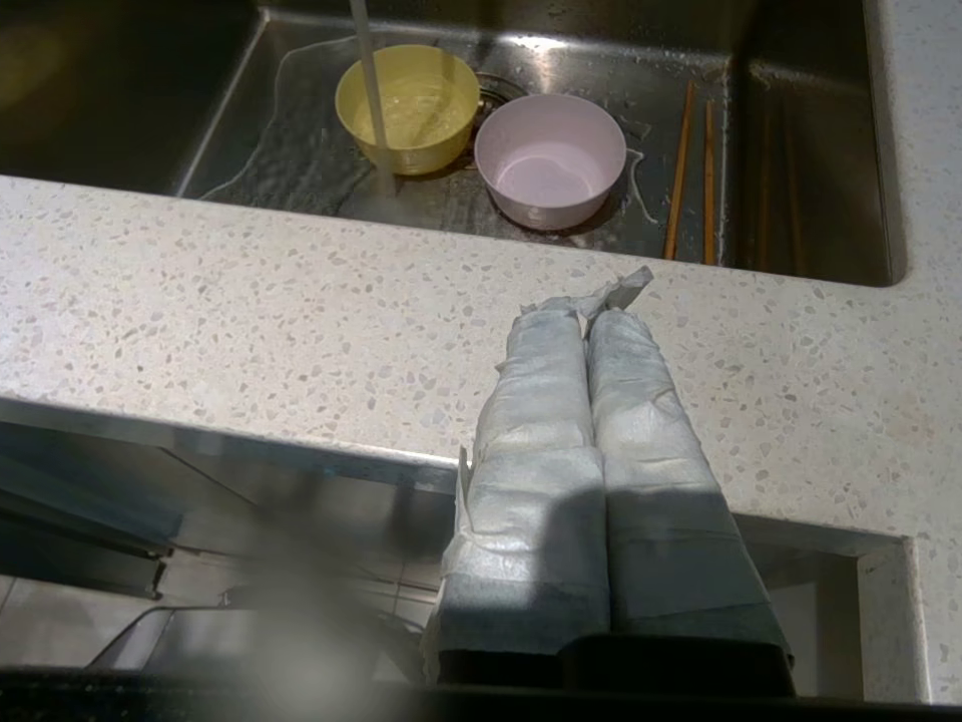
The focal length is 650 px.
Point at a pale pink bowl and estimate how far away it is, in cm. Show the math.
Location: (551, 141)
Edge pixels: (490, 191), (616, 125)
Size in pixels = √((616 - 490)² + (191 - 125)²) = 142 px
Real size ≈ 12.1 cm
Depth = focal length × real size / size in pixels = 650 × 12.1 / 142 = 55.4 cm
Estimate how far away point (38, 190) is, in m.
0.290
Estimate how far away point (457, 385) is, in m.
0.244
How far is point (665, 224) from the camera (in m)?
0.553
